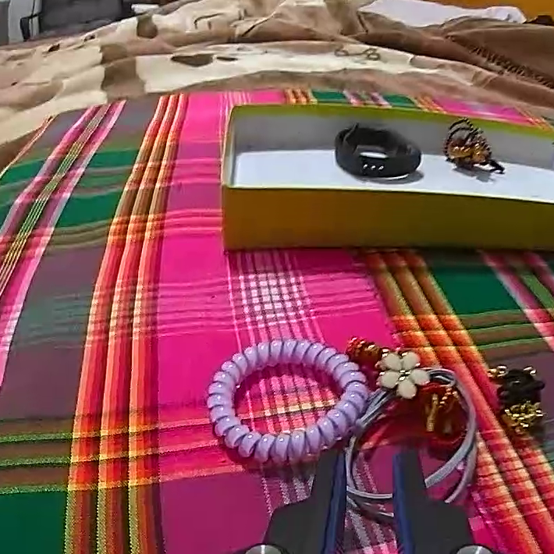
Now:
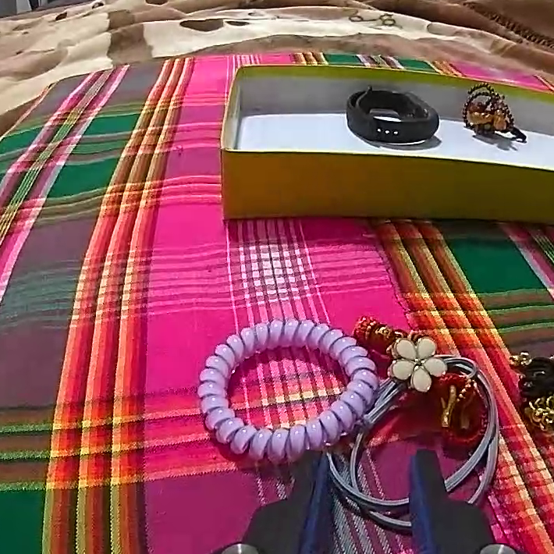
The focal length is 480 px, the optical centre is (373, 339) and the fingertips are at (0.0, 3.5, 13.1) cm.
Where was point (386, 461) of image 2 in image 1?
[377, 462]
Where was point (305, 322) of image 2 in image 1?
[302, 342]
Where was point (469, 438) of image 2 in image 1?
[451, 441]
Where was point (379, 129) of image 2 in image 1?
[365, 164]
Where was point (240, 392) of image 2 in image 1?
[245, 404]
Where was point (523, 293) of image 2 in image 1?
[501, 314]
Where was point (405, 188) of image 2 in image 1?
[390, 220]
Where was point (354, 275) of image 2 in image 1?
[345, 300]
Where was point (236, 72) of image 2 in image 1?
[230, 111]
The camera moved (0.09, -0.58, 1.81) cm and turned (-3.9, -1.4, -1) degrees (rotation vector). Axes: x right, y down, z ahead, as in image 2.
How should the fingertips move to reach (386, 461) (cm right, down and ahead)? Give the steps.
Match in image 1: (377, 462)
Lens distortion: small
Corrected for the turn = (377, 462) rotated by (3.9, 1.4, 1) degrees = (387, 428)
Disparity in y = 428 - 461 = -33 px
Pixels from centre = 428 - 339 = 89 px
Depth = (focal length * move down - pixels from centre * move ahead) / disparity = (480 * (-0.58) - 89 * 1.81) / (-33) = (-278.4 - 161.09) / (-33) = -439.49 / (-33) = 13.3 cm
Right of the camera = (x - centre x) * depth / focal length = (386 - 373) * 13.3 / 480 = 0.4 cm
Down from the camera = (y - centre y) * depth / focal length = (461 - 339) * 13.3 / 480 = 3.4 cm
Offset = (right, down, depth) - fingertips = (0.4, 3.4, 13.3) - (0.0, 3.5, 13.1) = (0.4, -0.1, 0.2) cm
Between the fingers? yes
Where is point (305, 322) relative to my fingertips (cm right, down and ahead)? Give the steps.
Match in image 1: (302, 342)
Lens distortion: small
Corrected for the turn = (302, 342) rotated by (3.9, 1.4, 1) degrees = (314, 308)
Disparity in y = 308 - 322 = -14 px
Pixels from centre = 308 - 339 = -31 px
Depth = (focal length * move down - pixels from centre * move ahead) / disparity = (480 * (-0.58) - (-31) * 1.81) / (-14) = (-278.4 - (-56.11)) / (-14) = -222.29 / (-14) = 15.9 cm
Right of the camera = (x - centre x) * depth / focal length = (305 - 373) * 15.9 / 480 = -2.3 cm
Down from the camera = (y - centre y) * depth / focal length = (322 - 339) * 15.9 / 480 = -0.6 cm
Offset = (right, down, depth) - fingertips = (-2.3, -0.6, 15.9) - (0.0, 3.5, 13.1) = (-2.3, -4.1, 2.8) cm
Between the fingers? no
